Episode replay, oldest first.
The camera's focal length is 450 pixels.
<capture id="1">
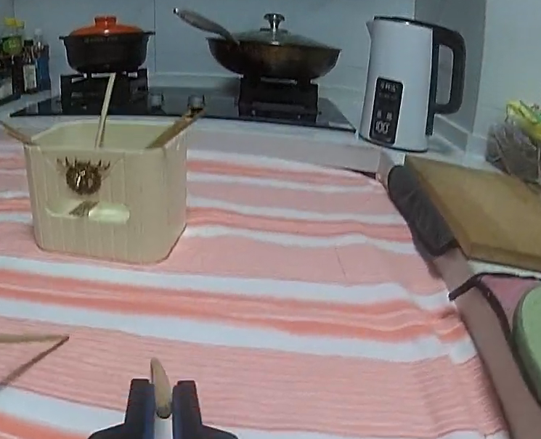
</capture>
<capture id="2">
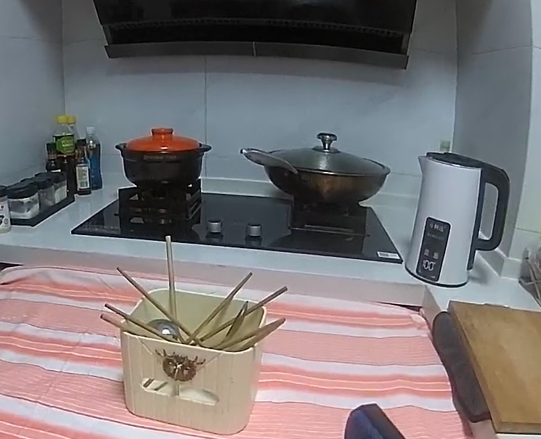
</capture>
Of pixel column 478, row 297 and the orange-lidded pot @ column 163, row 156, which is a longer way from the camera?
the orange-lidded pot @ column 163, row 156
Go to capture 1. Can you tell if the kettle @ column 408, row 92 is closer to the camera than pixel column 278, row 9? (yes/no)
yes
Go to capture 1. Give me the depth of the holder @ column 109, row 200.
16.9 inches
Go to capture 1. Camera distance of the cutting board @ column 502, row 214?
20.1 inches
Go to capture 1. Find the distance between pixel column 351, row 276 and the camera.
18.6 inches
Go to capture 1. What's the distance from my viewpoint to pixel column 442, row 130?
39.5 inches
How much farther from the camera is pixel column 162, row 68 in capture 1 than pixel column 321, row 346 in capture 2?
24.0 inches
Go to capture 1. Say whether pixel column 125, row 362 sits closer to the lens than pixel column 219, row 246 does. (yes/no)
yes
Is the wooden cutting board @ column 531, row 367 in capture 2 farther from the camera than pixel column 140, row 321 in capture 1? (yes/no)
yes
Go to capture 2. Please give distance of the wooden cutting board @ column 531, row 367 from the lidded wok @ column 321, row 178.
23.6 inches
